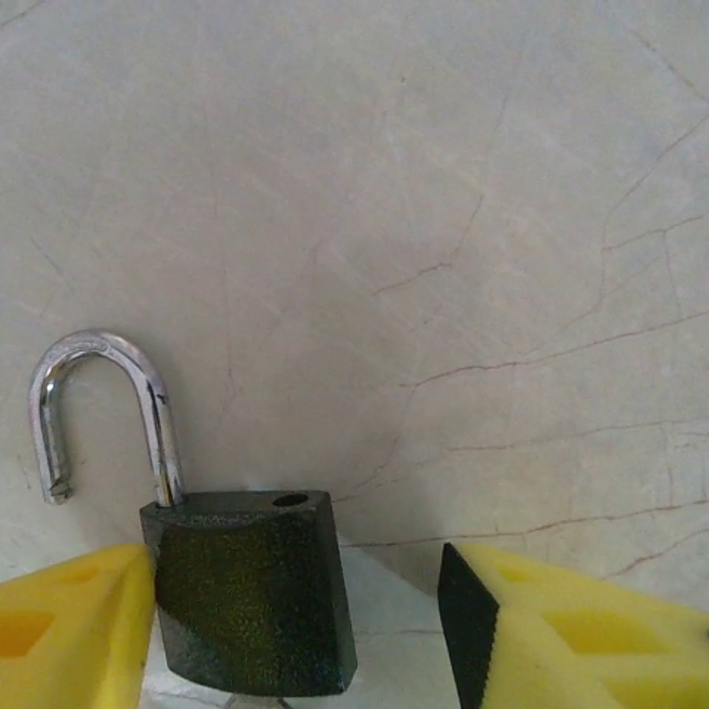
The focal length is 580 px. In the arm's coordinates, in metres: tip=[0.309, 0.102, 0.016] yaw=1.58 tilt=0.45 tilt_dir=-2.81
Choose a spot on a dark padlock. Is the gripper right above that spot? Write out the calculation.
Dark padlock: at (248, 598)
Going straight down, the gripper lands at: (297, 575)
Error right in the image ~ -0.006 m
Error up in the image ~ -0.001 m
Image right, in the arm's axes = (cos(yaw), sin(yaw)) = (cos(1.58), sin(1.58)) = (-0.009, 1.000)
Image up, in the arm's axes = (-sin(yaw), cos(yaw)) = (-1.000, -0.009)
Move = error right * image right + error up * image up = -0.006 * (-0.009, 1.000) + (-0.001) * (-1.000, -0.009) = (0.001, -0.006) m
Target = tip + move = (0.309, 0.102) + (0.001, -0.006) = (0.310, 0.096) m
Distance to move = sqrt(0.001**2 + (-0.006)**2) = 0.006 m
Lined up (within 0.02 m)? 0.006 < 0.02, so yes
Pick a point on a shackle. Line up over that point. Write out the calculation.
Shackle: at (161, 433)
Going straight down, the gripper lands at: (297, 575)
Error right in the image ~ -0.024 m
Error up in the image ~ 0.022 m
Image right, in the arm's axes = (cos(yaw), sin(yaw)) = (cos(1.58), sin(1.58)) = (-0.009, 1.000)
Image up, in the arm's axes = (-sin(yaw), cos(yaw)) = (-1.000, -0.009)
Move = error right * image right + error up * image up = -0.024 * (-0.009, 1.000) + 0.022 * (-1.000, -0.009) = (-0.022, -0.024) m
Target = tip + move = (0.309, 0.102) + (-0.022, -0.024) = (0.287, 0.078) m
Distance to move = sqrt((-0.022)**2 + (-0.024)**2) = 0.033 m
Lined up to begin with (within 0.02 m)? 0.033 >= 0.02, so no
